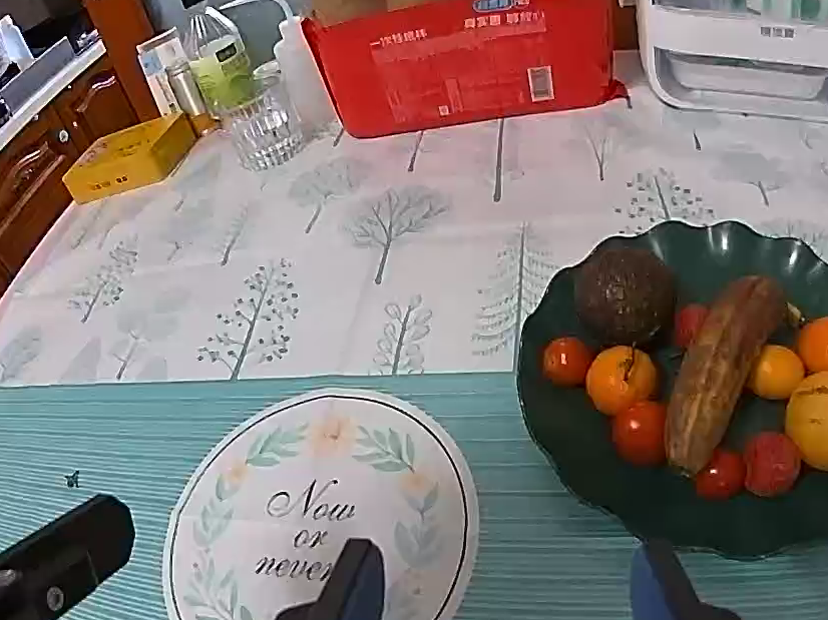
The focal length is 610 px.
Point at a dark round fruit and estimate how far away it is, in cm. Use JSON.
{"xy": [625, 296], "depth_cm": 33.5}
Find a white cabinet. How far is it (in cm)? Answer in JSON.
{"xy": [766, 5], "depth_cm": 43.6}
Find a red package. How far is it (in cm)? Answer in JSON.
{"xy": [473, 55], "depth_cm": 51.4}
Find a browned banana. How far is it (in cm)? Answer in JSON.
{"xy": [719, 377], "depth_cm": 28.9}
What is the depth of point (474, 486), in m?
0.340
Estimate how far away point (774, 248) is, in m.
0.387
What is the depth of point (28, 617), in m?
0.081
